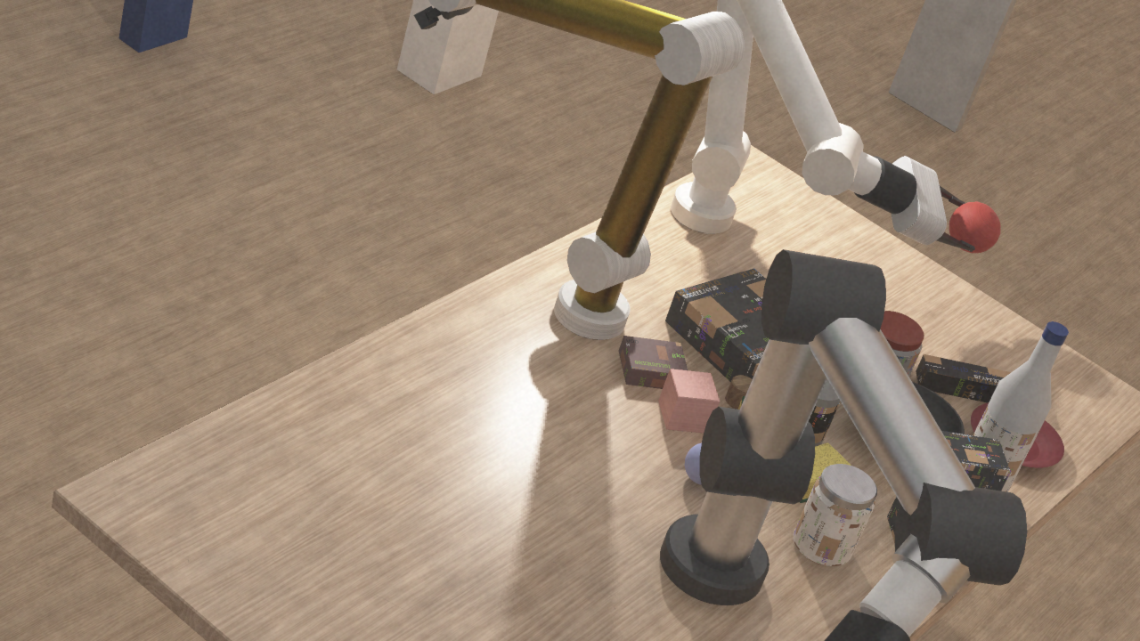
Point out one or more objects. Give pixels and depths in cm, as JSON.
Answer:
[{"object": "box", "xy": [649, 361], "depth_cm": 291.6}, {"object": "cylinder", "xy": [737, 390], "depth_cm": 291.0}]

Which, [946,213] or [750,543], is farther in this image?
[946,213]

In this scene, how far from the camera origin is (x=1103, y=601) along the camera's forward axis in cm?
422.0

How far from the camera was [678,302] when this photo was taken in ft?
9.913

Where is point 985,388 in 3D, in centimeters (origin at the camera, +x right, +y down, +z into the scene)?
(61.2, 10.0, 308.1)

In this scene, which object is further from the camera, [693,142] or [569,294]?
[693,142]

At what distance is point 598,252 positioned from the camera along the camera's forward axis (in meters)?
2.896

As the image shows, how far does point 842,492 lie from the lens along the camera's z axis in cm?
264.9

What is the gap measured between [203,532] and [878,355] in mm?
816

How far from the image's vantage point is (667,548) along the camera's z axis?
2608 millimetres

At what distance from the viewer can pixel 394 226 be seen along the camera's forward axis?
15.192ft

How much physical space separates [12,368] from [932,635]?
1.819m

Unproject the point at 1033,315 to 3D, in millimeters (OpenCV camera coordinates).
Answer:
(1112, -12, 5017)

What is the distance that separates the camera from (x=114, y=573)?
11.780 ft

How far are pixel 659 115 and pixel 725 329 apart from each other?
36.8 centimetres

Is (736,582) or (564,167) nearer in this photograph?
(736,582)

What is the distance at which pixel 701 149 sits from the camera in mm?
3202

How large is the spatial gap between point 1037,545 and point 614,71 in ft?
5.906
